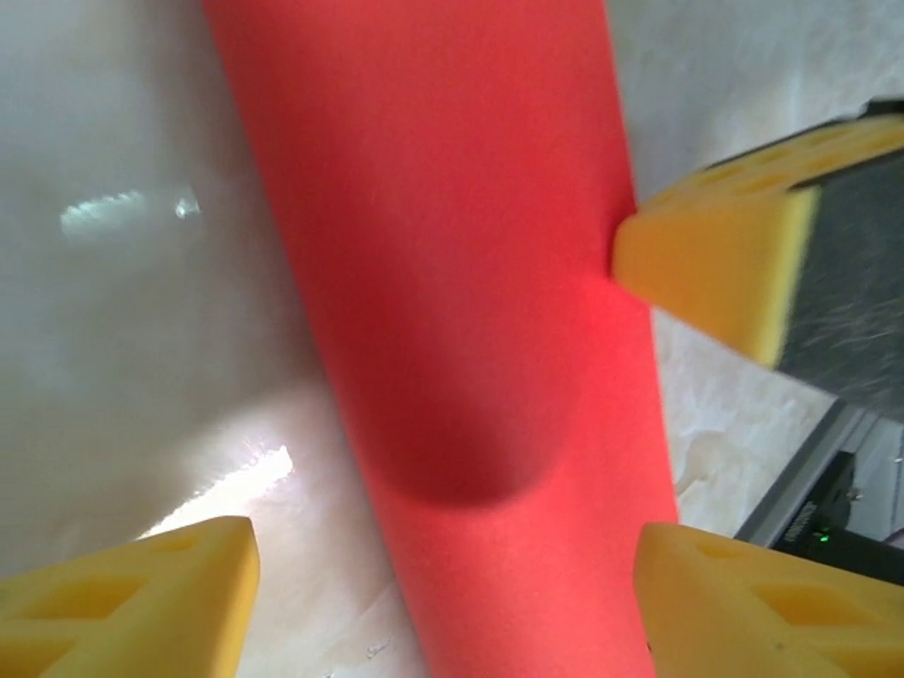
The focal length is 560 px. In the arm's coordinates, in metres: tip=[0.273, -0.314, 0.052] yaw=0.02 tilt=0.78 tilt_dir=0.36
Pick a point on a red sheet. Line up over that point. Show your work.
Red sheet: at (438, 140)
Spot straight below the gripper: (323, 470)
Offset right in the picture ~ 0.005 m
Offset up in the picture ~ 0.067 m
Picture right, in the arm's axes = (cos(yaw), sin(yaw)) = (cos(0.02), sin(0.02)) = (1.000, 0.020)
Picture up, in the arm's axes = (-sin(yaw), cos(yaw)) = (-0.020, 1.000)
Move = offset right * picture right + offset up * picture up = 0.005 * (1.000, 0.020) + 0.067 * (-0.020, 1.000) = (0.004, 0.067) m
New position = tip + move = (0.273, -0.314) + (0.004, 0.067) = (0.277, -0.247) m
Distance to move = sqrt(0.004**2 + 0.067**2) = 0.067 m
Already lined up (within 0.02 m)? 0.067 >= 0.02, so no
